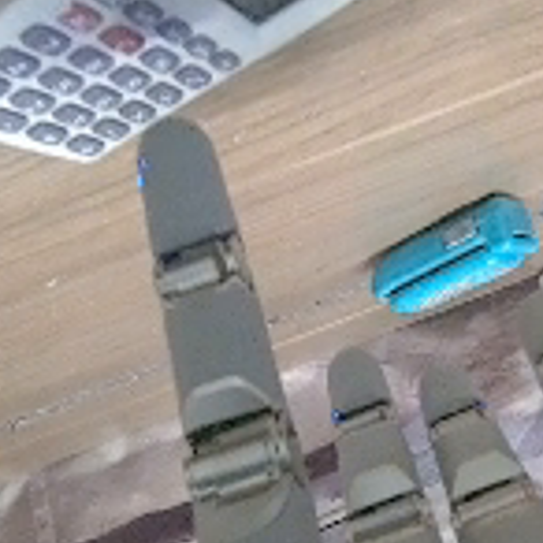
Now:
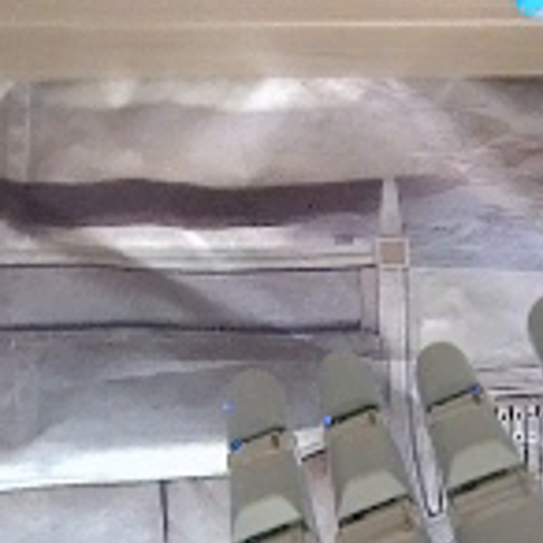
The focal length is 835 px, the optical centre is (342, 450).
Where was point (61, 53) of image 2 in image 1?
[61, 442]
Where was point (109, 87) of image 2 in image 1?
[106, 448]
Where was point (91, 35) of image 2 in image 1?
[80, 427]
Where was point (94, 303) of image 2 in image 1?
out of view
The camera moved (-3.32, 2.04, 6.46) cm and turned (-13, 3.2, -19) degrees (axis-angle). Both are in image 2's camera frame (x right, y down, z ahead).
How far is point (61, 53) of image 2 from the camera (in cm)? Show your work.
Match in image 1: (61, 442)
Lens distortion: small, but non-square pixels can throw off triangulation
Depth by eye ≈ 59.0 cm
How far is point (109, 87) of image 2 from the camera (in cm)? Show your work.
Match in image 1: (106, 448)
Lens distortion: small, but non-square pixels can throw off triangulation
Depth by eye ≈ 67.9 cm
